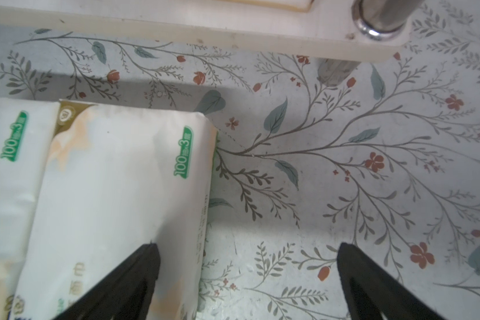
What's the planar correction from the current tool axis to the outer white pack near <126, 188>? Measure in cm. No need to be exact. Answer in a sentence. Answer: Aligning the claw with the outer white pack near <126, 188> in the tool frame takes 7 centimetres to the left and 2 centimetres up.
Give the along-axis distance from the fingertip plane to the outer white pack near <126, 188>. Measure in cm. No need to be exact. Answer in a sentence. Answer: The fingertips would draw level with the outer white pack near <126, 188> after a forward move of 2 centimetres.
